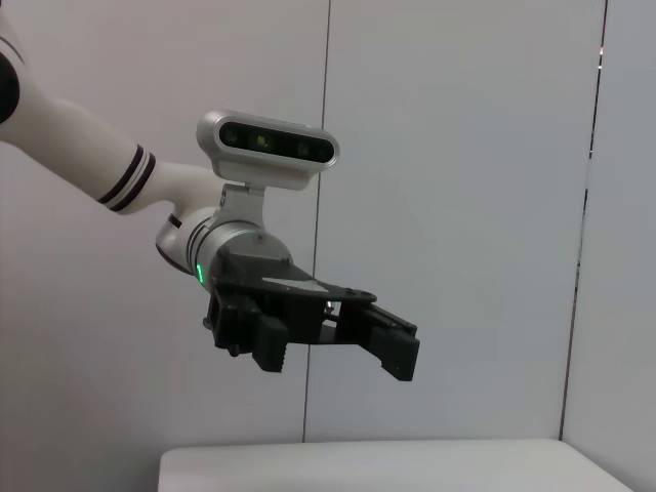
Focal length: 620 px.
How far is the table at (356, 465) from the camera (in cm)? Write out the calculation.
True span ≈ 65.4 cm
Edge pixels: (160, 465), (597, 465)
Apparent span = 597 − 160 = 437 px
Depth = focal length × true span ÷ apparent span = 620 × 65.4 ÷ 437 = 92.8 cm
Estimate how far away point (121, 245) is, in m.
0.88
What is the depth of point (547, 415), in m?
1.06
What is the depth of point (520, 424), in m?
1.05
